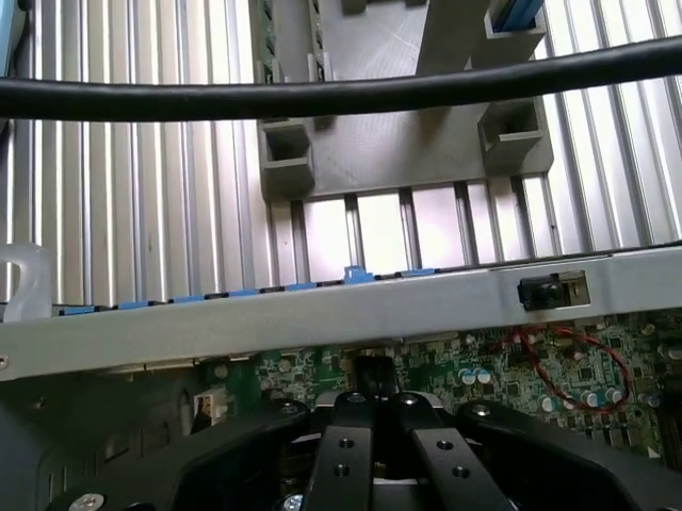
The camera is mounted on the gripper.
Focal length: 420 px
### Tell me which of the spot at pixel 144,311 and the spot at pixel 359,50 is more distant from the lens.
The spot at pixel 359,50

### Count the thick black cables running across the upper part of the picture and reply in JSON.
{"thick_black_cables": 1}

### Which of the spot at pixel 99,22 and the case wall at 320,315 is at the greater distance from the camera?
The spot at pixel 99,22

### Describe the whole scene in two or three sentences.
The view looks past a black gripper at the bottom toward opened electronic equipment with a green circuit board and a thin red wire. A metal rail crosses the middle, with small blue pieces along its upper edge. Beyond it are a ridged silver surface and a grey bracket-like part, with a thick black cable passing over them.

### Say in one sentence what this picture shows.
A black gripper is positioned over the inside of an electronic device, with a green circuit board, a metal rail and a ridged silver metal surface in view.

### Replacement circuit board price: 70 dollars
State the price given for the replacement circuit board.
The replacement circuit board costs 70 dollars.

